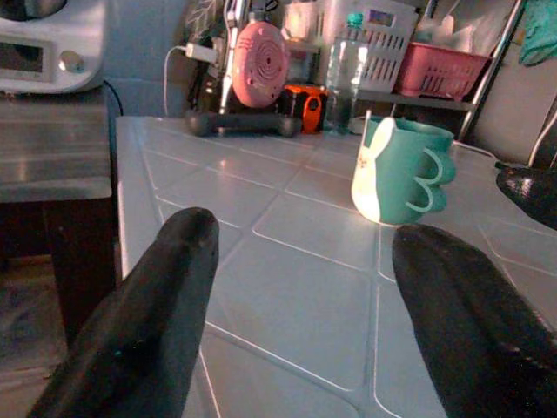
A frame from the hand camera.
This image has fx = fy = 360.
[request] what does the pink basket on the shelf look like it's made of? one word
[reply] plastic
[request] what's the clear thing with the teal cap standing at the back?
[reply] a plastic bottle
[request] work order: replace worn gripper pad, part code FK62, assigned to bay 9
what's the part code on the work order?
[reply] FK62
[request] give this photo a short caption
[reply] gripper reaching over a tiled counter
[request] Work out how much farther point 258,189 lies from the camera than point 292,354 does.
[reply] about 20.8 cm
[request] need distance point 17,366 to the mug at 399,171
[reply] about 80.4 cm
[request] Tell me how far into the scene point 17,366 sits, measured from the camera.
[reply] about 69.1 cm
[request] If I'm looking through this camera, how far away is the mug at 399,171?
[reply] about 31.3 cm
